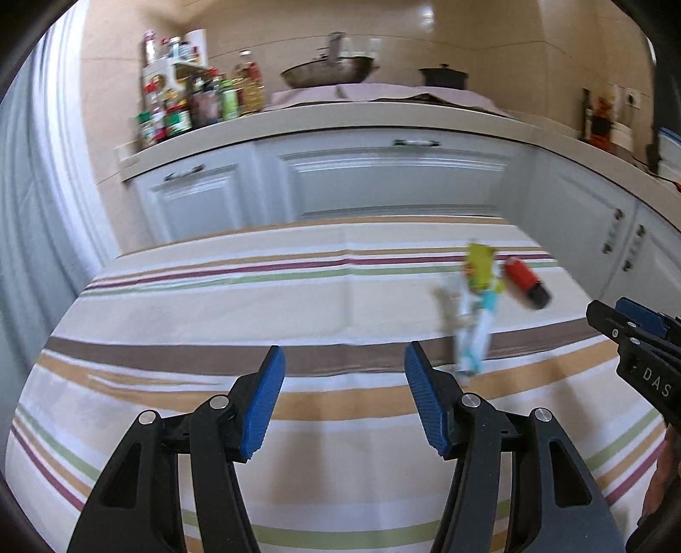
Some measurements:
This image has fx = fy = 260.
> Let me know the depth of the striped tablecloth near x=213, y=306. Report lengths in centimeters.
24.3 centimeters.
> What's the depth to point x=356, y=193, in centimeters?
64.2 centimeters.
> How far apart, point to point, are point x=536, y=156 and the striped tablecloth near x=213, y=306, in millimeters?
894 millimeters.
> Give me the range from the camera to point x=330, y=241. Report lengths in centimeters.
33.2 centimeters.
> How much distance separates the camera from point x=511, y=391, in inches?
6.0 inches.
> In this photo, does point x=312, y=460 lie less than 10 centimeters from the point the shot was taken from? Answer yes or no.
No.
